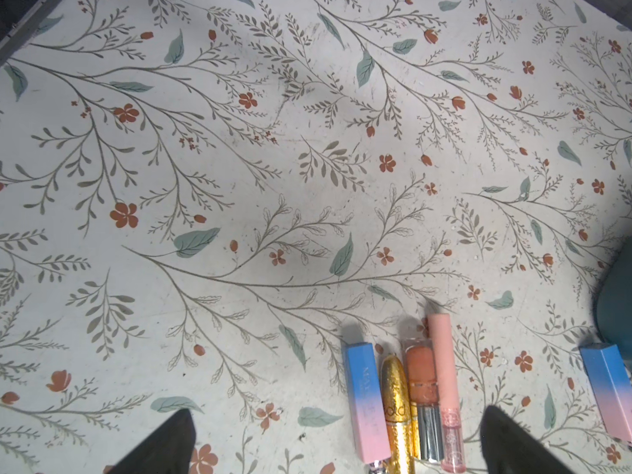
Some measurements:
Measured along the approach axis, the fingertips are short of the gold lipstick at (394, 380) by 8.3 centimeters.
Centering the tool tip on the gold lipstick calls for a sideways translation of 4.1 centimeters right.
